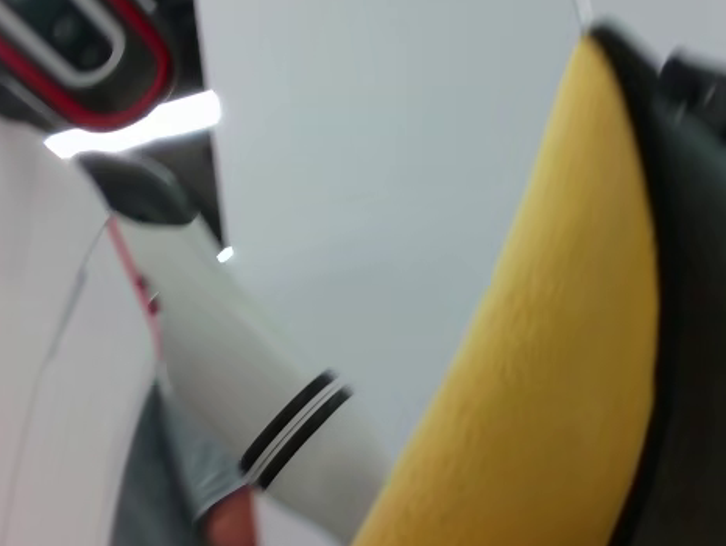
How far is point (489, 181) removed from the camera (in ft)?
2.872

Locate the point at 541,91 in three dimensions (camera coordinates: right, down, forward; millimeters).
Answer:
(168, -172, 884)

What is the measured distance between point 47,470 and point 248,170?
654 millimetres

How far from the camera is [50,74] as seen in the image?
315 mm

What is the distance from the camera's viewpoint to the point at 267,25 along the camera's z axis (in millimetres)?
1002

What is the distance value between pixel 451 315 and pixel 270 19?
0.385 m

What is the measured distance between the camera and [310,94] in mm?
962

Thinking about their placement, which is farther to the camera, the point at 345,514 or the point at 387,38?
the point at 387,38

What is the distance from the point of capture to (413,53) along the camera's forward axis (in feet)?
3.083

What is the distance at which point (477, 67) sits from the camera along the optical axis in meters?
0.913

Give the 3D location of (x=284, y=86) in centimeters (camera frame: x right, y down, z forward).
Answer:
(-8.1, -19.2, 97.5)

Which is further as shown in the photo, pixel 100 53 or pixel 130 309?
pixel 130 309

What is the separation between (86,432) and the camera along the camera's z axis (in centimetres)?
35.8

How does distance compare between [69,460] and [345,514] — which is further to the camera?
[345,514]

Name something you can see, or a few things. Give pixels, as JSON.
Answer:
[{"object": "towel", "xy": [547, 401]}]

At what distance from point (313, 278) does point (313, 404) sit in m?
0.406

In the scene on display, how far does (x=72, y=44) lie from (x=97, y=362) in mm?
127

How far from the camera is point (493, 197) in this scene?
2.854 feet
